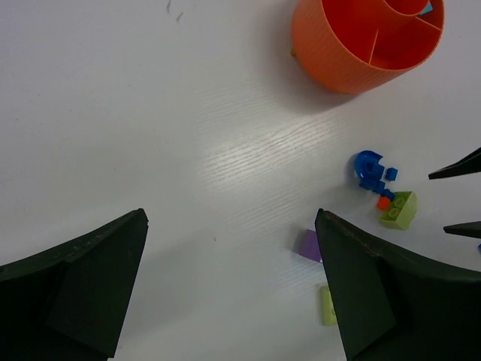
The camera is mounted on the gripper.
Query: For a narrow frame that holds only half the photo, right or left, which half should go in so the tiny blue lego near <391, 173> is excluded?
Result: left
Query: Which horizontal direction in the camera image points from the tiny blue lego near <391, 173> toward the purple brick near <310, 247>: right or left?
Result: left
